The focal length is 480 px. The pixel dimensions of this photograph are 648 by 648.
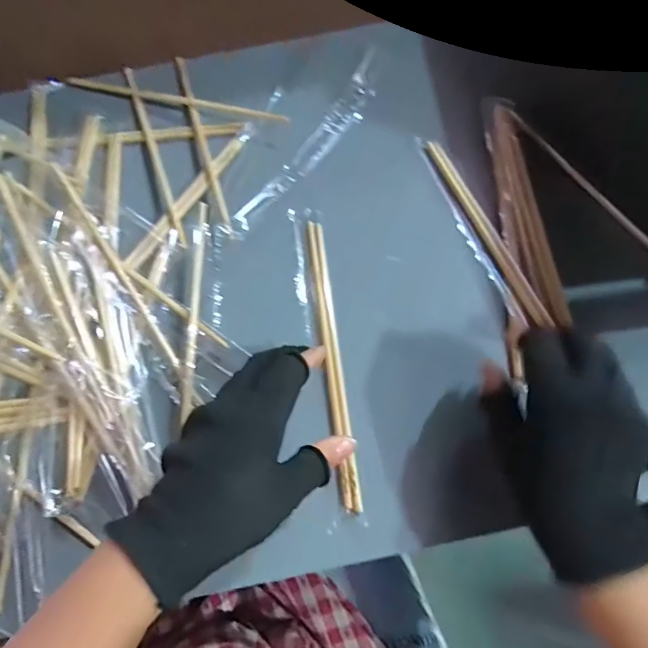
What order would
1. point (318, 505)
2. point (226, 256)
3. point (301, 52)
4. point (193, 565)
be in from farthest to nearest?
point (301, 52) → point (226, 256) → point (318, 505) → point (193, 565)

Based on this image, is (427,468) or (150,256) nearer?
(427,468)

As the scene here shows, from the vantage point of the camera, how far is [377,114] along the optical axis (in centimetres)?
46.2

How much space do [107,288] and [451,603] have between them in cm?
79.2

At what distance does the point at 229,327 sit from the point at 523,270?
247 millimetres

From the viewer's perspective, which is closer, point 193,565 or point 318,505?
point 193,565

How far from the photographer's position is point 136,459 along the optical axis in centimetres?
34.5

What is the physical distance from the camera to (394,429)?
0.369 m

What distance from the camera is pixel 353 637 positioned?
1.230 feet

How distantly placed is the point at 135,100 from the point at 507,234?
1.245 feet

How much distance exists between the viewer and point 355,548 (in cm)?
33.7

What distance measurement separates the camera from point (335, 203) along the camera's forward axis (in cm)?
43.1

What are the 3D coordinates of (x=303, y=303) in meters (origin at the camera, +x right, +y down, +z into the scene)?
(-0.018, -0.017, 0.400)

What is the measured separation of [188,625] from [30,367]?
264 mm

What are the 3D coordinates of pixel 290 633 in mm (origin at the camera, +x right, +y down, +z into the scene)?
(-28, 260, 399)

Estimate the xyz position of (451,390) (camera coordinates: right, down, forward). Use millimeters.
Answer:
(100, 52, 374)

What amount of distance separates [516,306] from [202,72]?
0.383 metres

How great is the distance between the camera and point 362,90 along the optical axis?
0.468 metres

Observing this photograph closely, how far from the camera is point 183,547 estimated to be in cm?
24.0

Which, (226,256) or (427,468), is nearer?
(427,468)

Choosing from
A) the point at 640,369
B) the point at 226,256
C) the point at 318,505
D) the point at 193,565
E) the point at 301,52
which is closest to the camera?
the point at 193,565

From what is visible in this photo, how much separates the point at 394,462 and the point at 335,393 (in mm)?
67

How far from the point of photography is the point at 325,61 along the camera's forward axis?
48.2cm
